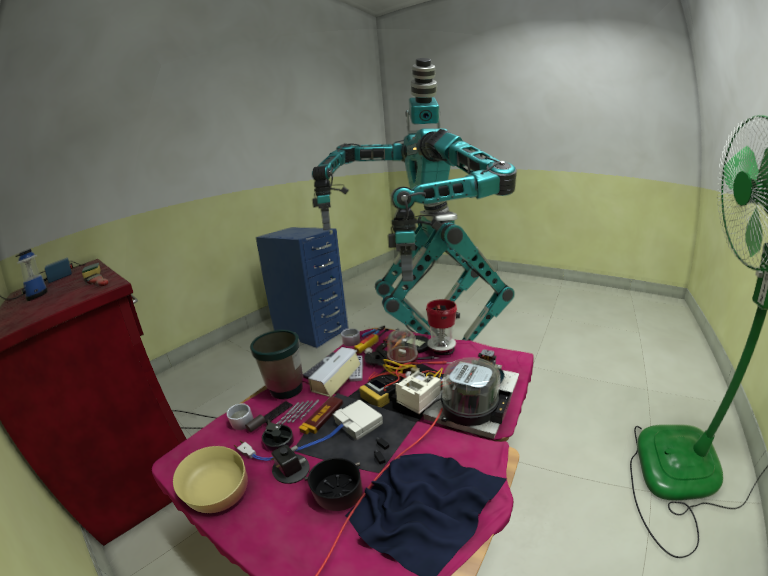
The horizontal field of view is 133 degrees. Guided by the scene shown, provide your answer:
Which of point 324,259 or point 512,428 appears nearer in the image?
point 512,428

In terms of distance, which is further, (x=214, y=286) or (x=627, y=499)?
(x=214, y=286)

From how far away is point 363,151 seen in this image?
143.5 cm

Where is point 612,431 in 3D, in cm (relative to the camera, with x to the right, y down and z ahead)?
(87.7, 55.1, 97.0)

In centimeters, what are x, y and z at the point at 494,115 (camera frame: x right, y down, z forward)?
(91.5, -142.9, 237.0)

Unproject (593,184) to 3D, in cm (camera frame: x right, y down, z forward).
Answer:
(162.0, -80.0, 210.8)

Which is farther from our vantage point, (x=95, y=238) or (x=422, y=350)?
(x=95, y=238)

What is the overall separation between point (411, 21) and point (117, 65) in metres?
2.53

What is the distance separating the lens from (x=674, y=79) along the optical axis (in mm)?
1395

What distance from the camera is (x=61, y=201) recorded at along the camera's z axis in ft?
3.28

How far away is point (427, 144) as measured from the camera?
1046 millimetres

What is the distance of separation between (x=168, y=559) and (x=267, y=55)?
270.3 centimetres

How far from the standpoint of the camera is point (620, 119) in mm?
1795

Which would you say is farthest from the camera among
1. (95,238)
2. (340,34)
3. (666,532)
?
(340,34)

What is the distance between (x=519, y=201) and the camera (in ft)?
8.26

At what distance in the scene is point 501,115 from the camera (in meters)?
2.34

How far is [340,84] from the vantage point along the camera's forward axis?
7.885 ft

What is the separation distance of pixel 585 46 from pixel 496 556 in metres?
3.05

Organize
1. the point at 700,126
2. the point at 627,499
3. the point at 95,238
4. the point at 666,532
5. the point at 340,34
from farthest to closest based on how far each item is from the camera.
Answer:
the point at 340,34 → the point at 700,126 → the point at 95,238 → the point at 627,499 → the point at 666,532

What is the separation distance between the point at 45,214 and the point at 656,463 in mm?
2696

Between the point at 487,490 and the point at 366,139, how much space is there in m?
2.89

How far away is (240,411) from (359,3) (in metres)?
3.29

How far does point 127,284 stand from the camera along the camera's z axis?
2.223 ft
